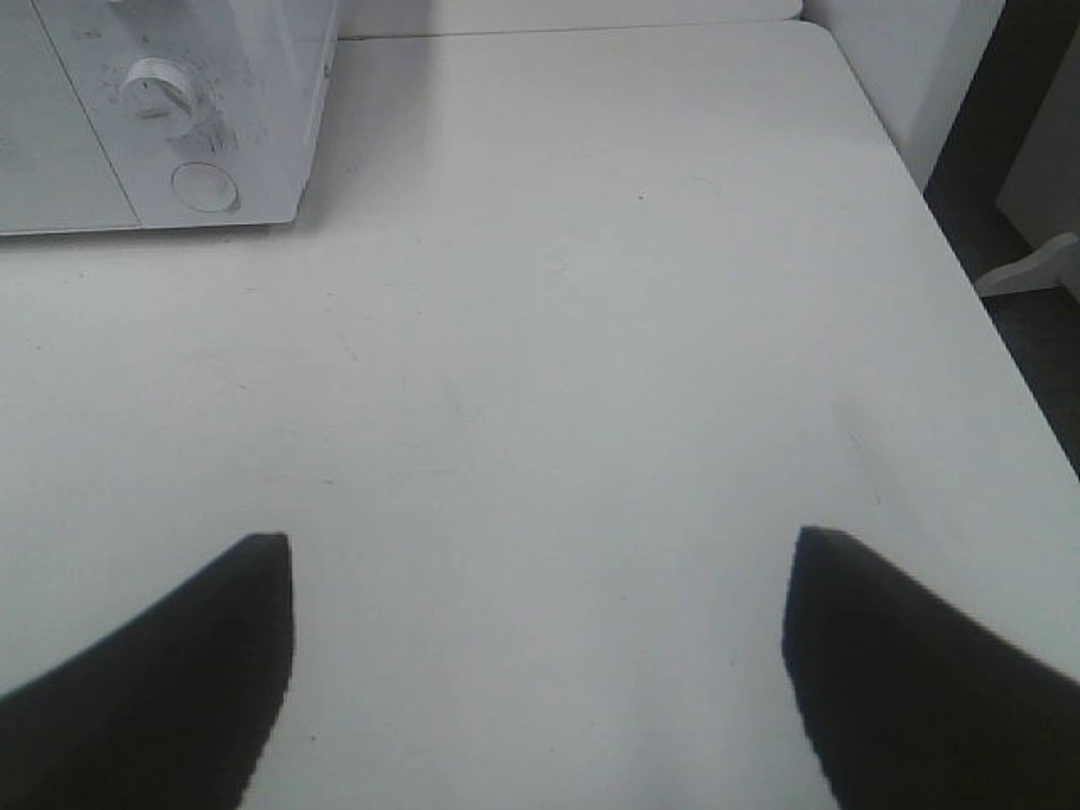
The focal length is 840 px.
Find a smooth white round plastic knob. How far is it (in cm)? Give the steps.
Location: (162, 97)
Opposite edges: (134, 118), (191, 74)
Size in the image = √((191 − 134)² + (118 − 74)²) = 72 px
Actual size ≈ 3.7 cm
Depth = focal length × actual size / size in the image = 840 × 3.7 / 72 = 43.2 cm
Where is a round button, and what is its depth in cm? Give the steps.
Location: (205, 186)
Opposite edges: (172, 187), (235, 187)
Size in the image = 235 − 172 = 63 px
Actual size ≈ 3.5 cm
Depth = focal length × actual size / size in the image = 840 × 3.5 / 63 = 46.7 cm
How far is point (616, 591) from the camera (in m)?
0.37
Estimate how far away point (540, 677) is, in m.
0.35
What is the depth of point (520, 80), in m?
0.65
